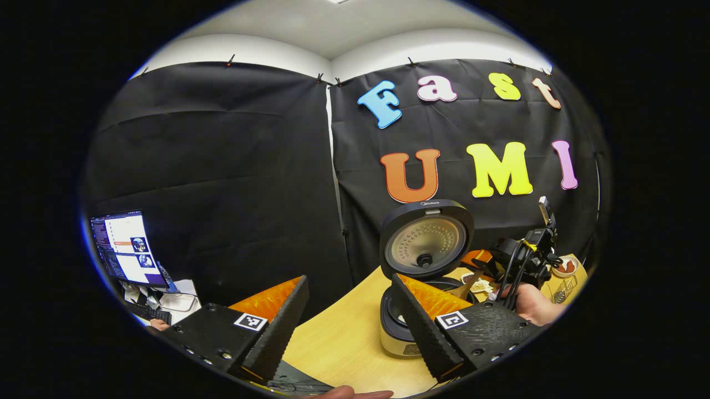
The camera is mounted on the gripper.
Of the spot at pixel 227,232 and the spot at pixel 456,100, the more remote from the camera is the spot at pixel 456,100.
Of the spot at pixel 336,321 and the spot at pixel 314,312, the more remote from the camera is the spot at pixel 314,312.
Of the spot at pixel 339,148 and the spot at pixel 419,209, the more remote from the camera is the spot at pixel 339,148.
The spot at pixel 348,145 sits 105.5 centimeters from the camera.
The 3D distance between the spot at pixel 314,312 and the spot at pixel 419,209 comes to 102.5 centimeters.
